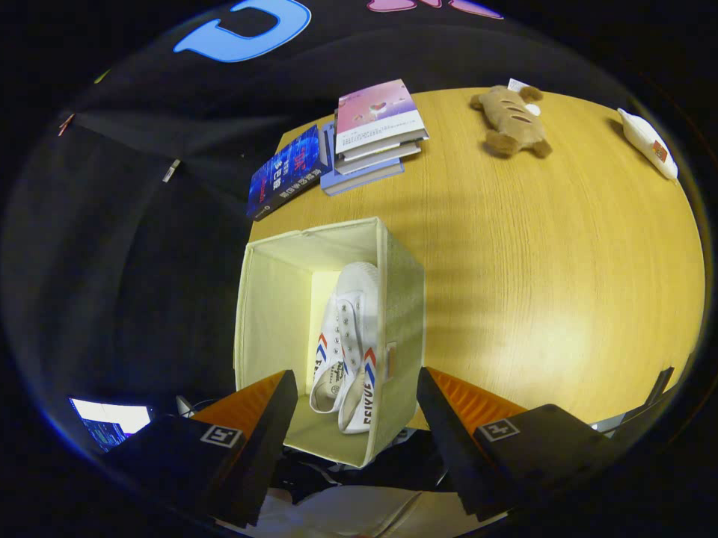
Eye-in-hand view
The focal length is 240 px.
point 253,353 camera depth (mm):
298
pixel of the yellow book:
No yellow book visible.
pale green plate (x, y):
Can't see any pale green plate.
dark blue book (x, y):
287,175
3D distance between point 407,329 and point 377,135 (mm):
346
